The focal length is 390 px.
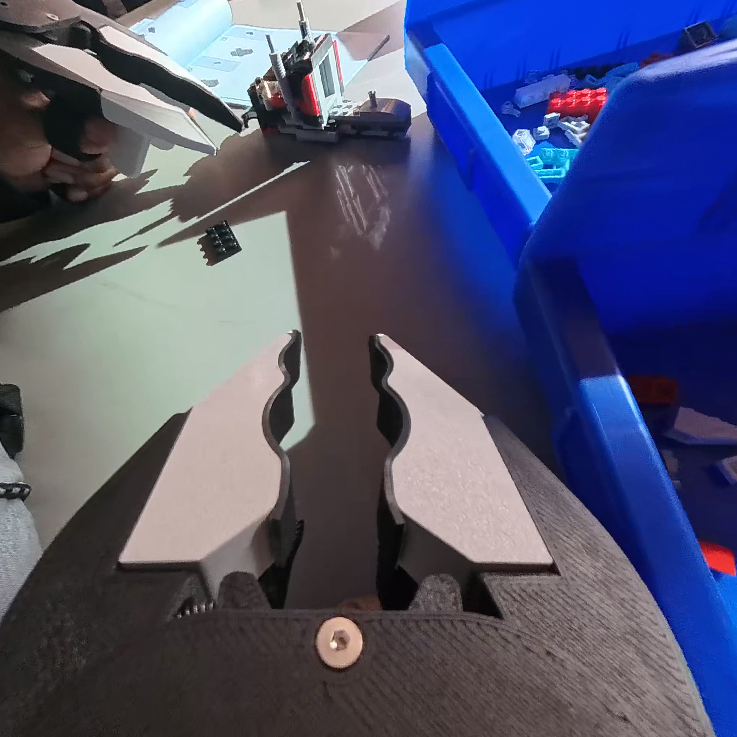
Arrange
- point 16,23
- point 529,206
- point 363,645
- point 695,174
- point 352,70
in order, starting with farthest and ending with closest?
point 352,70
point 16,23
point 529,206
point 695,174
point 363,645

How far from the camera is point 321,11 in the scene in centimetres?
41.1

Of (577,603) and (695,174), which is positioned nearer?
(577,603)

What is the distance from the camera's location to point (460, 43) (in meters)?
0.269

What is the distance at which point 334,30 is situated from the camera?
0.386 meters

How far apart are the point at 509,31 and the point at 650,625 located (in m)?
0.337

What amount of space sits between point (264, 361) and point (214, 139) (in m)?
0.299

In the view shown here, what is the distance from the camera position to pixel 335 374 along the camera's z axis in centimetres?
19.6

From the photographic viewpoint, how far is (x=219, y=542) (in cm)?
6.3

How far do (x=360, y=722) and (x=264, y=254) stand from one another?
24.1 cm

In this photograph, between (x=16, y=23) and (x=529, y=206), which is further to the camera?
(x=16, y=23)

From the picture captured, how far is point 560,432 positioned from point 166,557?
0.116m

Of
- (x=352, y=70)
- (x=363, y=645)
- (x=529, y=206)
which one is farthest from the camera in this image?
(x=352, y=70)

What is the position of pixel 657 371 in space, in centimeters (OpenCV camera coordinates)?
(11.9, 0.2, 17.3)

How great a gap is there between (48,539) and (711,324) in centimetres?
31.3

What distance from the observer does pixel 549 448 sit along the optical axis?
0.542ft

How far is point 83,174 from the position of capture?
28.4cm

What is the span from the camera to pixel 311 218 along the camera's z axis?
0.842ft

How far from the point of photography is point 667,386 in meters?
0.162

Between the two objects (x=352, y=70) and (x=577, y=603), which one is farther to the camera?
(x=352, y=70)

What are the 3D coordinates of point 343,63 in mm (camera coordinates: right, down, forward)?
(-25, -267, 348)

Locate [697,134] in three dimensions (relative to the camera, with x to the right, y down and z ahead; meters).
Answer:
(0.089, -0.064, 0.115)

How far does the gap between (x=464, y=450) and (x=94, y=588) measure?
7.2 centimetres
